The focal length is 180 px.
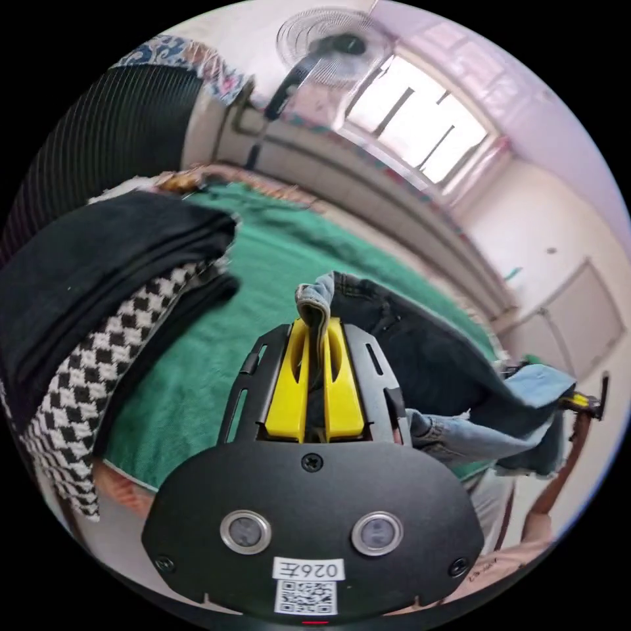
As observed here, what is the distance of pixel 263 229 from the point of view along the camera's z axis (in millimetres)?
736

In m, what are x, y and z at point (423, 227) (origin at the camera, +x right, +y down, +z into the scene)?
(1.349, -1.194, 1.963)

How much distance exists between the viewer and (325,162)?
1465 millimetres

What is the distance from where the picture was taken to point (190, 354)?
1.147 ft

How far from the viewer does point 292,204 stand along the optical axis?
936 millimetres

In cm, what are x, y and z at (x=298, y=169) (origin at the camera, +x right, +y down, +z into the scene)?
(-20.4, -157.0, 153.5)

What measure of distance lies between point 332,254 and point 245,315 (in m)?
0.566

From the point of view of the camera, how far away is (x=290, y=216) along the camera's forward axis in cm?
84.9

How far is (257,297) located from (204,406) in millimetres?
327

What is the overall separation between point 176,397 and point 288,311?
37.1 cm

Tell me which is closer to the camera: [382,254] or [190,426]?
[190,426]

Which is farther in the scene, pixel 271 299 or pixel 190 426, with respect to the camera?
pixel 271 299

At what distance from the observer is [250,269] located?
0.567 m

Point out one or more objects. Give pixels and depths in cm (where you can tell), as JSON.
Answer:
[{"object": "green cloth", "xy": [282, 263], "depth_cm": 65.4}, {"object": "blue jeans", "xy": [434, 369]}]

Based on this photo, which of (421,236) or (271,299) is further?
(421,236)

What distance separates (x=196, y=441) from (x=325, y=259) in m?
0.787

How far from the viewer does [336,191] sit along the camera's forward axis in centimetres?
173.3

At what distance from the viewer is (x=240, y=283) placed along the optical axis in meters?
0.518
